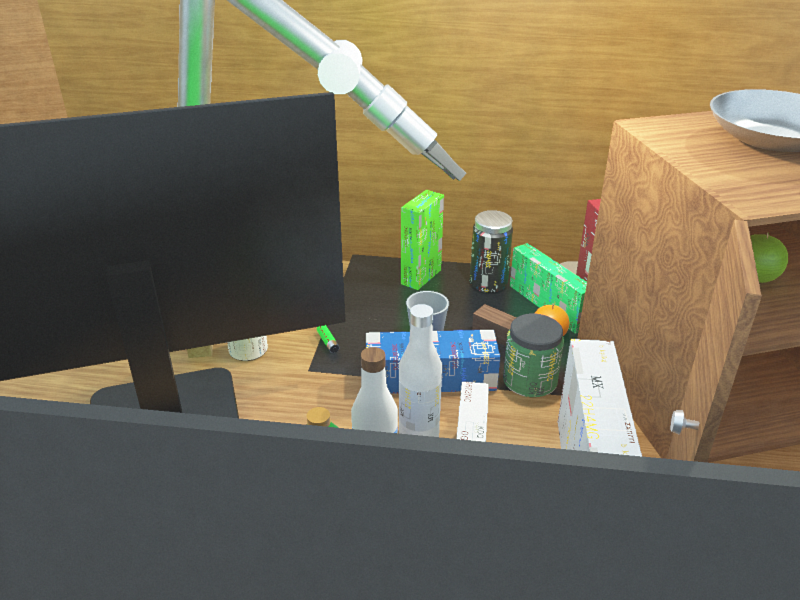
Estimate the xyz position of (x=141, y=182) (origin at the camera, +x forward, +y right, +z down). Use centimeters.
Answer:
(95.3, -32.6, -14.8)

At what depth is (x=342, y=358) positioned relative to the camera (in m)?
1.284

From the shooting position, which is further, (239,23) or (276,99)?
(239,23)

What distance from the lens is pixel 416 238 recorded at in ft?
4.575

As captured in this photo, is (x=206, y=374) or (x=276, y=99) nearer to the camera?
(x=276, y=99)

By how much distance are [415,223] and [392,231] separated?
16.17 inches

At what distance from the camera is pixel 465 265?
153.2 centimetres

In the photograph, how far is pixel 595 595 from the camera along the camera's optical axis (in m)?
0.805

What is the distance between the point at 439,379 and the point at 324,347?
0.321m

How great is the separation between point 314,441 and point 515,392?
54.4 cm

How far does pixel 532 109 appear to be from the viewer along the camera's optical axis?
5.173 ft

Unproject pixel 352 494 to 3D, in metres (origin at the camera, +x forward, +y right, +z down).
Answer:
(0.765, -0.048, 0.197)

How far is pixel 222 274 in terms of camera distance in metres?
1.058

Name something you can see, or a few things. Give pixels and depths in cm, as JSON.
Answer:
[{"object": "battery", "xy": [328, 339], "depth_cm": 129.9}, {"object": "jar", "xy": [533, 355], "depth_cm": 114.9}]

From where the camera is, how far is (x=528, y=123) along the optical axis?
1595mm

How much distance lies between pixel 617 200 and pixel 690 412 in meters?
0.344

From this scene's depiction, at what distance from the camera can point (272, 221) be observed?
1035 millimetres
